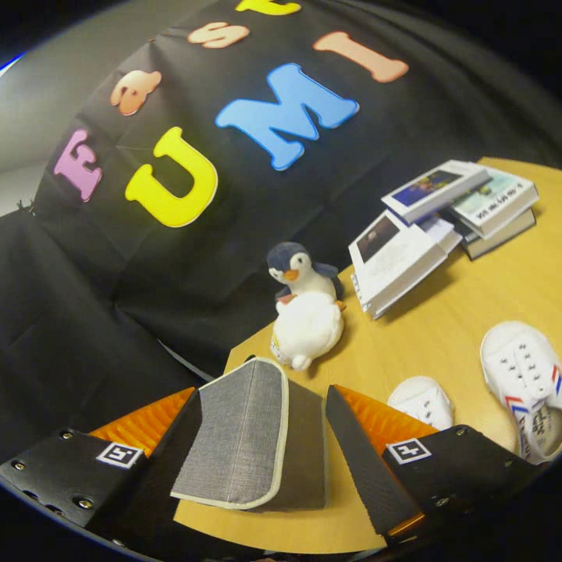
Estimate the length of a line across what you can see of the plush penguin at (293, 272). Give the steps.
Actual span ≈ 16.3 cm
Endpoints: (269, 270), (337, 277)
Span in pixels = √((337 − 269)² + (277 − 270)²) = 68 px
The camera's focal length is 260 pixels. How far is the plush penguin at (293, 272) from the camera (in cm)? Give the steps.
Distance from the camera = focal length × actual span / span in pixels = 260 × 16.3 / 68 = 62.3 cm
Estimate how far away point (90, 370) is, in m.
0.75
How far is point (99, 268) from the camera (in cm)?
93.2
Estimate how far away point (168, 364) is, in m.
1.03
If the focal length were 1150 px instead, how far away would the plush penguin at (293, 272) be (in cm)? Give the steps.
Distance from the camera = focal length × actual span / span in pixels = 1150 × 16.3 / 68 = 275.7 cm
